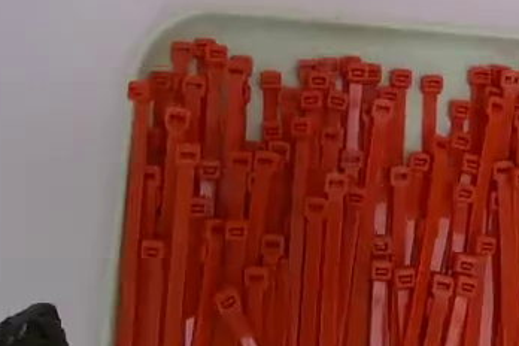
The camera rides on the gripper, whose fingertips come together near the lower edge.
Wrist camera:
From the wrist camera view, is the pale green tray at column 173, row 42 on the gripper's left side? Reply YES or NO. YES
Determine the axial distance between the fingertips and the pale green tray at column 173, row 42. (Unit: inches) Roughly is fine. Approx. 7 inches.
